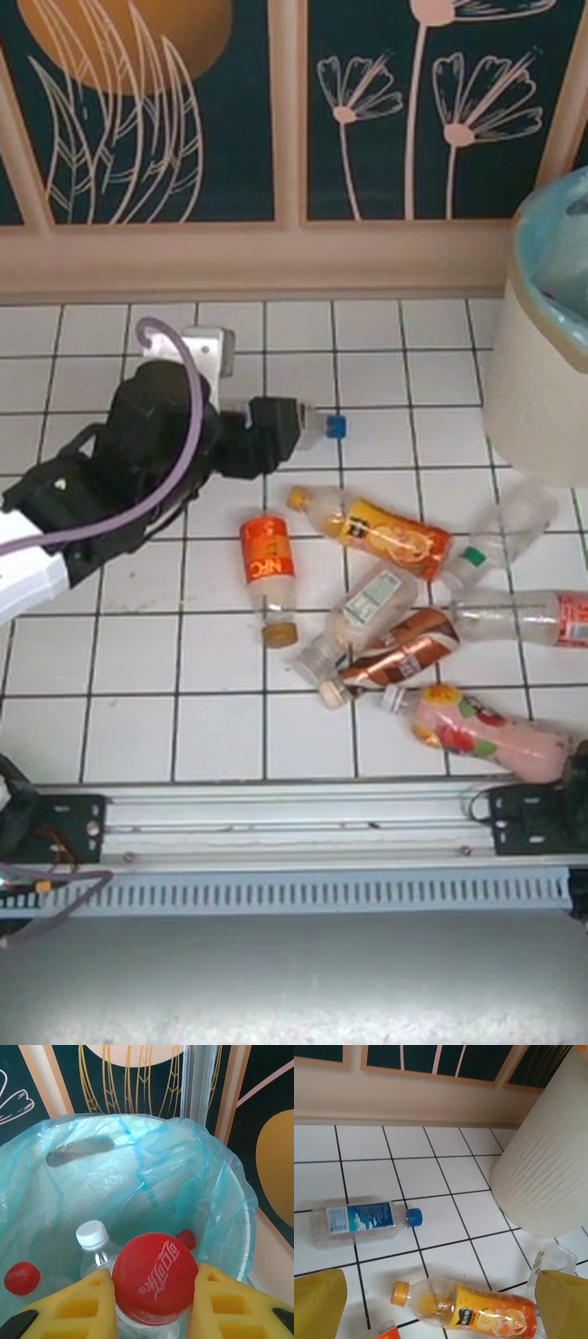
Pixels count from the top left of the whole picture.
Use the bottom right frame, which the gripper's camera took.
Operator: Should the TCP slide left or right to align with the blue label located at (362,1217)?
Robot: Should be left.
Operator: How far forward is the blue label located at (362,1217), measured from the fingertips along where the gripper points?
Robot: 0.225 m forward.
